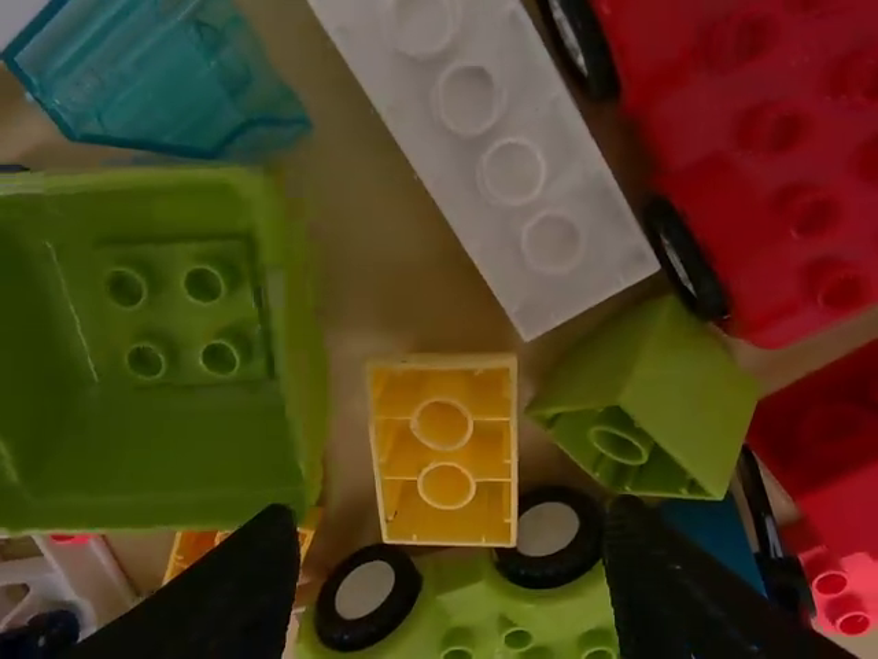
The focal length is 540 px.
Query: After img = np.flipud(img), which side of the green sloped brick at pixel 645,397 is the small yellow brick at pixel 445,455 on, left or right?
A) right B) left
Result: B
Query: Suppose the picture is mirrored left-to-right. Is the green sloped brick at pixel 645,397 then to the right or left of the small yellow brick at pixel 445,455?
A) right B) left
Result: B
